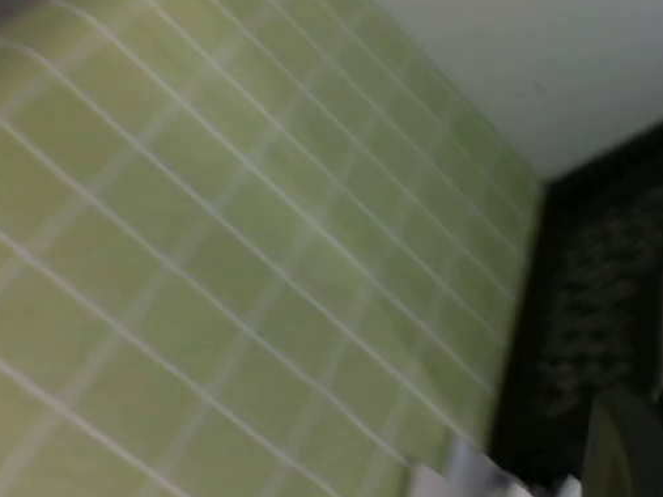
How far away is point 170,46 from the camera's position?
16.09 inches

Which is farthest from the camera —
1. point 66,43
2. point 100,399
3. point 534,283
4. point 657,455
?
point 534,283

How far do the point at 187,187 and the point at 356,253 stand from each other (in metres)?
0.105

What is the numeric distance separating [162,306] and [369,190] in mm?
169

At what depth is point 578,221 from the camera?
0.545 meters

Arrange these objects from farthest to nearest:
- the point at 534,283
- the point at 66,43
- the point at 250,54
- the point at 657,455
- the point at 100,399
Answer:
the point at 534,283
the point at 250,54
the point at 66,43
the point at 100,399
the point at 657,455

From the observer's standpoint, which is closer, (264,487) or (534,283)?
(264,487)

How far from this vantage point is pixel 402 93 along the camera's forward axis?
0.533 m

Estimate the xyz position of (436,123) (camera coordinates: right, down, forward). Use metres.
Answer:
(0.072, -0.086, 0.547)

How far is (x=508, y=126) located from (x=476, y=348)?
201 millimetres

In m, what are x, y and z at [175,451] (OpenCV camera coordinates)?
(-0.061, 0.080, 0.314)

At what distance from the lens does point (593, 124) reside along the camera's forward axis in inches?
22.68

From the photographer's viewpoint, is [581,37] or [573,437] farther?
[581,37]

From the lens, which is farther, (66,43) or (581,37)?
(581,37)

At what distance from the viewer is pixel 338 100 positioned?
0.483m

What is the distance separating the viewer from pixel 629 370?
15.90 inches

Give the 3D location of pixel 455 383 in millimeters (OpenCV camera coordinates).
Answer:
(70, 76, 446)

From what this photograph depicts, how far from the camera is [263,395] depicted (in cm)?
35.4

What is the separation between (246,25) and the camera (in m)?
0.456

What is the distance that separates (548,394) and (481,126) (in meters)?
0.228

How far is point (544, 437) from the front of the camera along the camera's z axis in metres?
0.413

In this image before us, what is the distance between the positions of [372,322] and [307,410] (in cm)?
7.2
